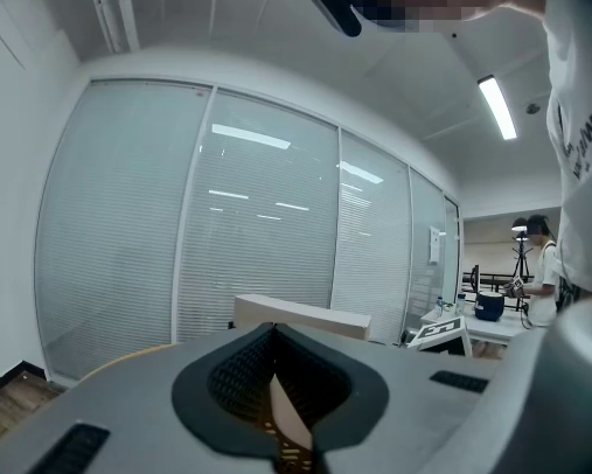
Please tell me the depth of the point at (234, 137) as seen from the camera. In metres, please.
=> 1.087 m
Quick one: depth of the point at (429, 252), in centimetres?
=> 219.4 cm
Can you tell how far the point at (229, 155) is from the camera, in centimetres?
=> 107.0 cm
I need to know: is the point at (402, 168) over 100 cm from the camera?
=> yes
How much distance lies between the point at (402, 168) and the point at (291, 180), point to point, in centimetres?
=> 158.2 cm
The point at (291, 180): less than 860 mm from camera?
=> no
